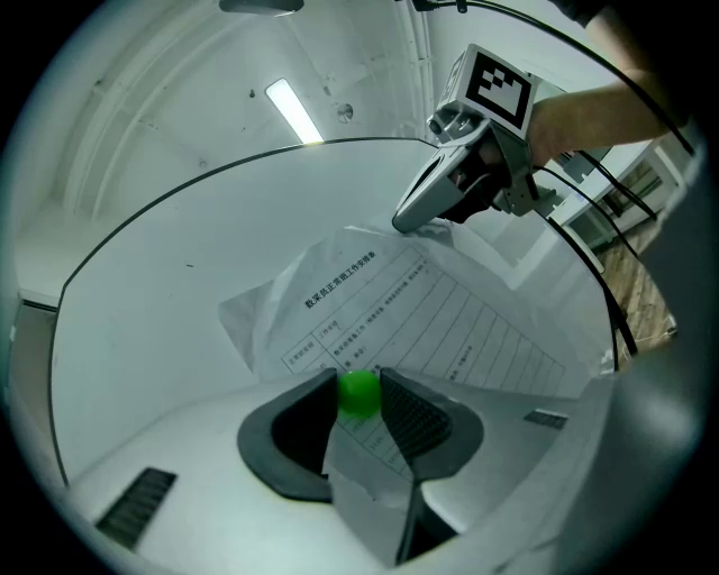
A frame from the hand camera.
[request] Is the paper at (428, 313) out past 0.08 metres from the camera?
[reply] Yes.
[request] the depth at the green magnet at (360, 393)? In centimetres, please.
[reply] 9.9 centimetres.
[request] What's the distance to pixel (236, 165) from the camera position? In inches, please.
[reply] 10.2 inches.
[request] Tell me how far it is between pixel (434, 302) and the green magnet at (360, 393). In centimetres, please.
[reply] 9.3 centimetres.
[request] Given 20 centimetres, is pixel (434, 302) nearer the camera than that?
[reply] Yes.
